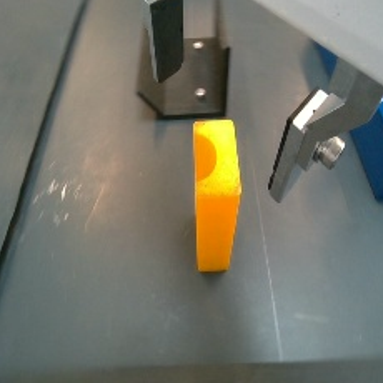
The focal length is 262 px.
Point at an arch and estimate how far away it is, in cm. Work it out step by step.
Location: (215, 193)
Opposite edges: (194, 196), (240, 195)
Apparent size = √((240 − 194)² + (196 − 195)²) = 46 px
Actual size ≈ 2.8 cm
Depth = focal length × actual size ÷ apparent size = 262 × 2.8 ÷ 46 = 15.9 cm
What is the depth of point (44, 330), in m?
0.220
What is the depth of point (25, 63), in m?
0.323
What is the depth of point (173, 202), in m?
0.275
